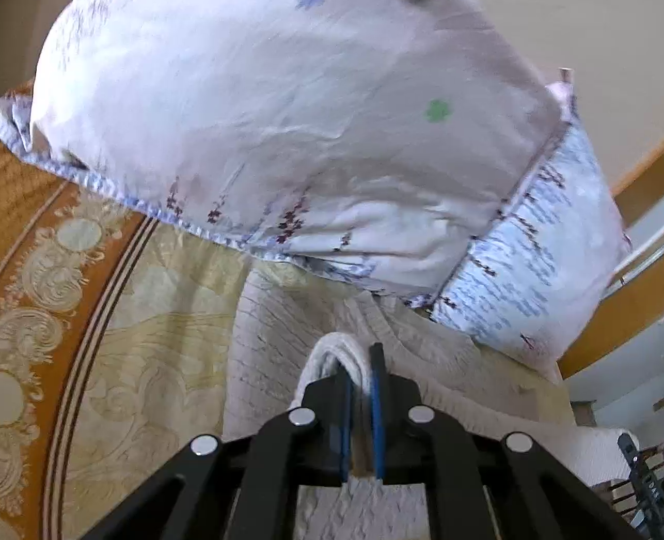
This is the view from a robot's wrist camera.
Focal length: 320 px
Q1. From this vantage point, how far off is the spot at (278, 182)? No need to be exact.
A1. 243 millimeters

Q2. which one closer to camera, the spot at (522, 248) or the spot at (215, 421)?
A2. the spot at (215, 421)

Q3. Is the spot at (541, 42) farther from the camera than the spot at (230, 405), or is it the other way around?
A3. the spot at (541, 42)

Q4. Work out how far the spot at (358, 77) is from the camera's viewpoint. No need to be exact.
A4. 195 millimeters

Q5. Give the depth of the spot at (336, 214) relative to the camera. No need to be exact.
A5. 285 millimeters

